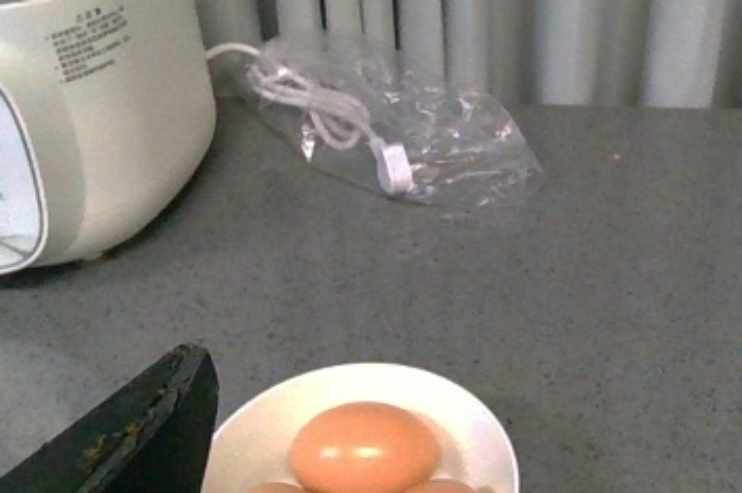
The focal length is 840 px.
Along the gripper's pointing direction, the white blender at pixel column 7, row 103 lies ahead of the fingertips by 28 cm.
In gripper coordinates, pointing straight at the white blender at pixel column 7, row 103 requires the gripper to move down.
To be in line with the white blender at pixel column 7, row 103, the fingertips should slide 23 cm left.
